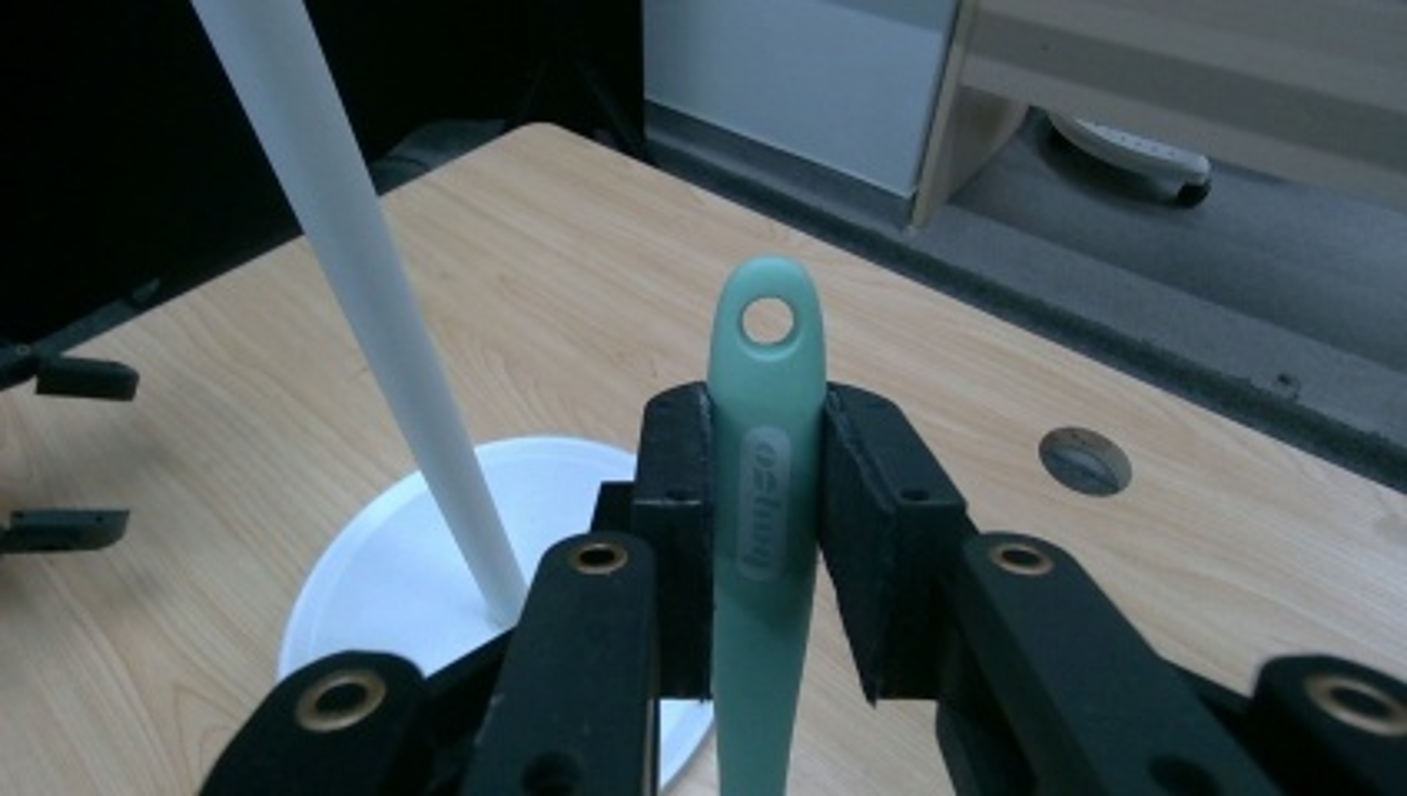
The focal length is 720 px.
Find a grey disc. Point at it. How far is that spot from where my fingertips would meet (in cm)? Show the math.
Where the fingertips would meet: at (759, 439), depth: about 11.2 cm
Grey disc: at (1080, 459), depth: about 42.0 cm
Ahead = object depth - fingertip depth = 42.0 - 11.2 = 30.8 cm
Right of the fingertips: about 21.2 cm
Down from the fingertips: about 3.0 cm
Distance = sqrt(ahead^2 + right^2 + down^2) = sqrt(30.8^2 + 21.2^2 + 3.0^2) = 37.5 cm
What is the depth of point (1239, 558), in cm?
36.4
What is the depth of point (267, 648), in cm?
33.1
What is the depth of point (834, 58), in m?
1.461
